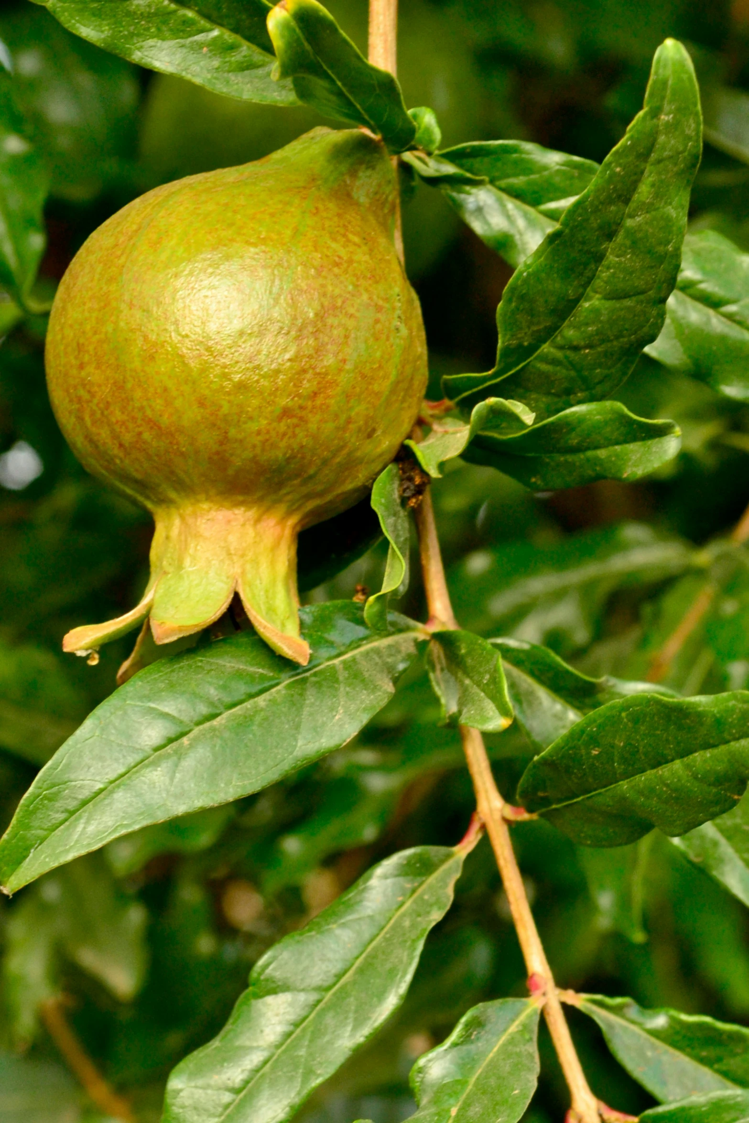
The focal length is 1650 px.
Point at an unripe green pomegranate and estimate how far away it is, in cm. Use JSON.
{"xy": [239, 371], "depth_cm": 21.3}
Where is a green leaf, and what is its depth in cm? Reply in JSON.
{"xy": [602, 262], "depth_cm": 22.3}
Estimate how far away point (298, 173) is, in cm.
23.6
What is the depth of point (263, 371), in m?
0.21
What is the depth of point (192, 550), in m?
0.23
